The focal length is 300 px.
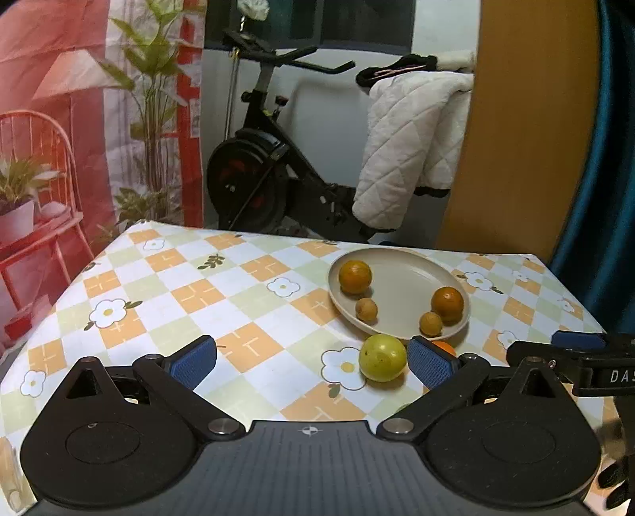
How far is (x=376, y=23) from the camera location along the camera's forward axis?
1023 mm

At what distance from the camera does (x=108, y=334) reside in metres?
0.283

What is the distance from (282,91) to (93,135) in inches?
38.21

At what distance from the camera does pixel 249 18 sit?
116.6 cm

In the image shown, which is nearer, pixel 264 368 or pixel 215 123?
pixel 264 368

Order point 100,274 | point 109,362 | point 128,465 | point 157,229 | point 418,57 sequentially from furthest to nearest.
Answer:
point 418,57
point 157,229
point 100,274
point 109,362
point 128,465

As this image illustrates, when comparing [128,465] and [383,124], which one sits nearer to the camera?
[128,465]

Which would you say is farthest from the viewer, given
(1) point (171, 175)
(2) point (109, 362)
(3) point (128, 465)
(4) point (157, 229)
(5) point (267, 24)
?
(5) point (267, 24)

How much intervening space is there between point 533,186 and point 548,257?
0.188 meters

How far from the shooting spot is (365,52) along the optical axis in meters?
1.019

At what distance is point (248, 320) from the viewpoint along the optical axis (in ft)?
1.101

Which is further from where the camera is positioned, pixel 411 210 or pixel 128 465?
pixel 411 210

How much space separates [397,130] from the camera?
2.399 ft

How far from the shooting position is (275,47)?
1.266m

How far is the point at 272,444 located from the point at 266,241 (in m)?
0.460

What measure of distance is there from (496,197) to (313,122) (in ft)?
3.249

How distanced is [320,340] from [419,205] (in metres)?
1.110

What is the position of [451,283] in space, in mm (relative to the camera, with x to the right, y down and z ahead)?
(206, 22, 401)

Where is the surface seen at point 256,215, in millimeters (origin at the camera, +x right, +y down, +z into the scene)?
(-249, -244, 1334)

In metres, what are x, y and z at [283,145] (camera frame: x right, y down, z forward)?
(-0.108, -0.499, 1.124)

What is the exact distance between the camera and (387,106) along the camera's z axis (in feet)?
2.484

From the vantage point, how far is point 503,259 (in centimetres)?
52.7

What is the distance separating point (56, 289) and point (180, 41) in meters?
0.875
